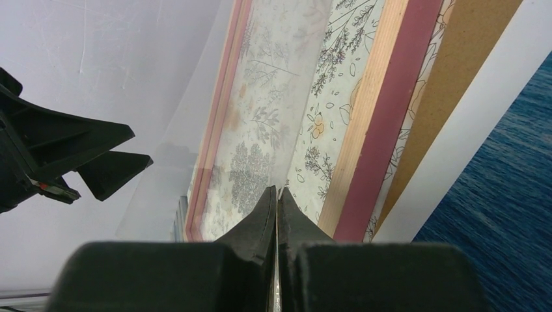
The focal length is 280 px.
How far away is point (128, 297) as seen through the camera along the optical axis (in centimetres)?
3.0

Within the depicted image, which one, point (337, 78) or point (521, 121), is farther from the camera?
point (337, 78)

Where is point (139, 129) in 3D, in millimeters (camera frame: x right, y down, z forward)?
(-266, -57, 535)

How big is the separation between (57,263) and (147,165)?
0.466 m

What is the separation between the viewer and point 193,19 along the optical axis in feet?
1.568

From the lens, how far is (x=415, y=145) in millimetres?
124

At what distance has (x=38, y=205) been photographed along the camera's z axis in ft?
1.764

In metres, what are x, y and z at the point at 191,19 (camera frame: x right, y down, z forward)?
(-0.148, -0.239, 0.477)

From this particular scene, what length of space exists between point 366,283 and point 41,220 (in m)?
0.718

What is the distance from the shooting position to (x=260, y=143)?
0.932ft

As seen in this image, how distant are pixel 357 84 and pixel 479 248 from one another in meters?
0.110

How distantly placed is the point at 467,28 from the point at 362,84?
1.81 inches

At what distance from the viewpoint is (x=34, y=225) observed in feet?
1.818

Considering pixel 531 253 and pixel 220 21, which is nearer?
pixel 531 253

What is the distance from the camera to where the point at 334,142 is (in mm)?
181

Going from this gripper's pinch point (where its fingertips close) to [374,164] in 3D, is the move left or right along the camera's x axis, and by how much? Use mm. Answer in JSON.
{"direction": "right", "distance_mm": 47}

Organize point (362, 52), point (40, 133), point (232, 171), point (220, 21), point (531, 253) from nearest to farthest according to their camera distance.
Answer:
point (531, 253), point (362, 52), point (40, 133), point (232, 171), point (220, 21)

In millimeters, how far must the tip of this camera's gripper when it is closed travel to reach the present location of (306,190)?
54

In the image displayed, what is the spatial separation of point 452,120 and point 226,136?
0.320 meters

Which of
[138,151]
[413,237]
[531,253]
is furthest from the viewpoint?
[138,151]

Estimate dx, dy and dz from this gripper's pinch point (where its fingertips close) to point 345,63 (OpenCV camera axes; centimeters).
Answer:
(4.4, -8.1, 3.4)

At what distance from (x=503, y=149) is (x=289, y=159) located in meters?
0.151

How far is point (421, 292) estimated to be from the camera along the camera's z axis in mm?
30

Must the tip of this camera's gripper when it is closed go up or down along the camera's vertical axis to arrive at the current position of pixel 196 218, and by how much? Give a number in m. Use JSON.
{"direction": "down", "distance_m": 0.076}

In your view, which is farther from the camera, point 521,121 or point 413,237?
point 413,237

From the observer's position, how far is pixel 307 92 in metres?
0.220

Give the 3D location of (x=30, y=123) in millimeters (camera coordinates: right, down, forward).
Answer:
(-217, -32, 243)
